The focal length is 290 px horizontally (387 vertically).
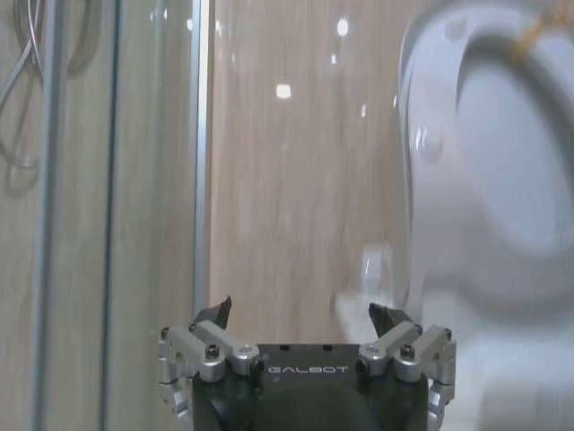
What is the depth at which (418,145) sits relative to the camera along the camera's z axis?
1.519ft

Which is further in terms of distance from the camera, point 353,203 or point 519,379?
point 353,203

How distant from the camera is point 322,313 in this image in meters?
0.775

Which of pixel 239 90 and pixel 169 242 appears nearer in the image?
pixel 169 242

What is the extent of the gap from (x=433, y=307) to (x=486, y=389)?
107 mm

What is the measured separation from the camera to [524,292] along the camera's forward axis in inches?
16.98

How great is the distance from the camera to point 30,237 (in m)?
0.790

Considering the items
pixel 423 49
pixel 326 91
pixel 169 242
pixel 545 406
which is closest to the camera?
pixel 545 406

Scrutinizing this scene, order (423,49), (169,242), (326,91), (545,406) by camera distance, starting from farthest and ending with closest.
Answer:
(326,91) → (169,242) → (423,49) → (545,406)

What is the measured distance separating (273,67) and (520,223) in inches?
25.41

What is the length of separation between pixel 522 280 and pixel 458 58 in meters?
0.298

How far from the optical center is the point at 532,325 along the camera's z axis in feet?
1.474

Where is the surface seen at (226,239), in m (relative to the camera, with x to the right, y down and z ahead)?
(-0.171, 0.039, 0.796)

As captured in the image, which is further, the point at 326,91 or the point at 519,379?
the point at 326,91

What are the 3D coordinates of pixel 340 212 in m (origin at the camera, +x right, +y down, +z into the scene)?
(0.139, -0.016, 0.797)

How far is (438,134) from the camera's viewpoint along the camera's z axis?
1.530ft

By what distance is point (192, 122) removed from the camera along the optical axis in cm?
78.1

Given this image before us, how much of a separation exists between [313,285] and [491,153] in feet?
1.492

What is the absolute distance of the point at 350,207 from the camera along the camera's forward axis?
0.798 meters

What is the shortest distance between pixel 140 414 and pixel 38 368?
1.074 ft

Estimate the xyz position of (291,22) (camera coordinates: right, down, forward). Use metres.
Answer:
(0.005, -0.426, 0.838)

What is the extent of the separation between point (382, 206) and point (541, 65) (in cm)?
38.9

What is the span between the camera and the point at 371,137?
810 millimetres
